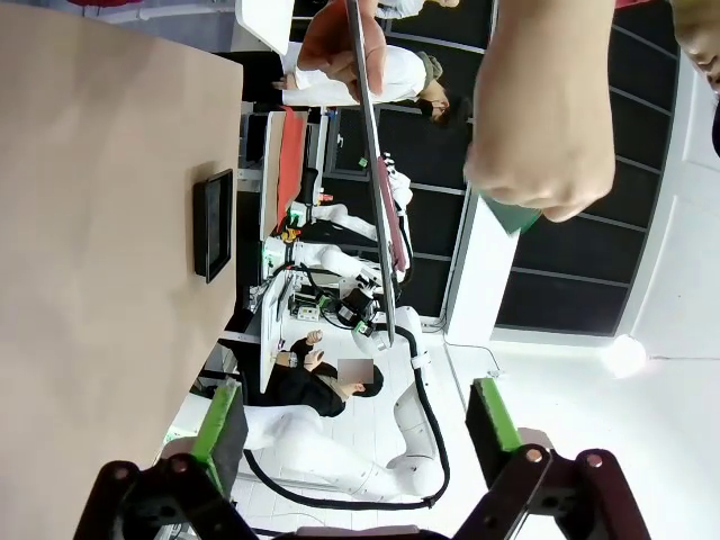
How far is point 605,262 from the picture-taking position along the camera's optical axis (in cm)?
520.4

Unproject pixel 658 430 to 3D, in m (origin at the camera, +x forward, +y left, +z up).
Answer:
(3.771, -3.656, -1.885)

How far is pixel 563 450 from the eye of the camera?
3.62 m

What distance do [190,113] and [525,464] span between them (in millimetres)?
632

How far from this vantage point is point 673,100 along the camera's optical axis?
4.13 m

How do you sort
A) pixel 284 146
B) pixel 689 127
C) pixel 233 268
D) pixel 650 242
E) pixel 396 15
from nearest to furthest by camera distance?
pixel 233 268, pixel 284 146, pixel 396 15, pixel 689 127, pixel 650 242

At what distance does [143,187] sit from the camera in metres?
0.46

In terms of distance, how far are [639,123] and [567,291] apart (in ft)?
8.70

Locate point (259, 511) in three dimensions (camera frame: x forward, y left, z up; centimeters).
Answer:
(282.7, 80.3, -188.4)

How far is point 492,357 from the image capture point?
16.855 feet

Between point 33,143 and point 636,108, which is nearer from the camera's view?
point 33,143

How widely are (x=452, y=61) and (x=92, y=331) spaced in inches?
190.59

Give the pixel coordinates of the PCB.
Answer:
(512, 215)

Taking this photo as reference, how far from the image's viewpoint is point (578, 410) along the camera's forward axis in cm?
420.8

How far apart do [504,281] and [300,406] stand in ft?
14.97

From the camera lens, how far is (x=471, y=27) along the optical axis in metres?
4.04

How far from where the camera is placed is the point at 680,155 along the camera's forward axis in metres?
4.20

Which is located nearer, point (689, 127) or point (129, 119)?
point (129, 119)
